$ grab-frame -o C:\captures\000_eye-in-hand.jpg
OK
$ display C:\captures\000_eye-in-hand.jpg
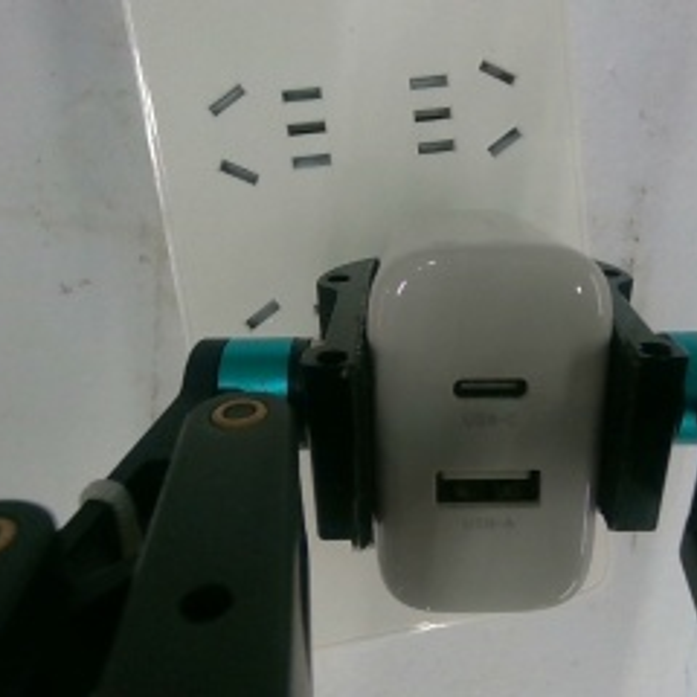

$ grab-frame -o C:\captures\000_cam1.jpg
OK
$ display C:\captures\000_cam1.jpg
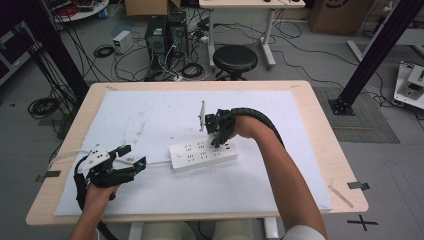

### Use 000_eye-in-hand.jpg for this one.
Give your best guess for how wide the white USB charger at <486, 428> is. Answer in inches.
1.3in

